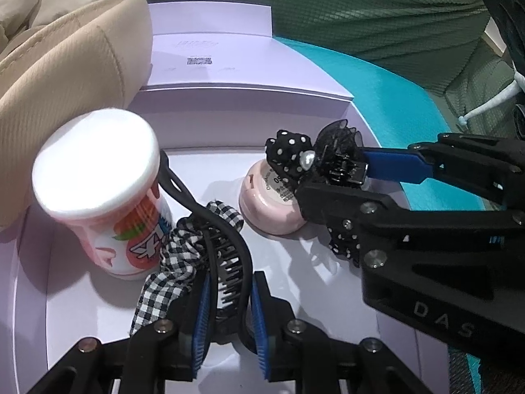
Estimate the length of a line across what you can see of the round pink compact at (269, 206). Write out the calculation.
Real size ≈ 4.4 cm
Edge pixels: (245, 176), (290, 232)
Size in the image = sqrt((290 - 245)^2 + (232 - 176)^2) = 72 px
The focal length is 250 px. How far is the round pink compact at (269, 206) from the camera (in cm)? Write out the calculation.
Depth = focal length * real size / size in the image = 250 * 4.4 / 72 = 15.3 cm
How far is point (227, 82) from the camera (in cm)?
14.1
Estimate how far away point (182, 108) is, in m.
0.151
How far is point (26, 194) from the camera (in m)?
0.078
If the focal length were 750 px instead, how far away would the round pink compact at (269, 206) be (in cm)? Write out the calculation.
Depth = focal length * real size / size in the image = 750 * 4.4 / 72 = 45.8 cm
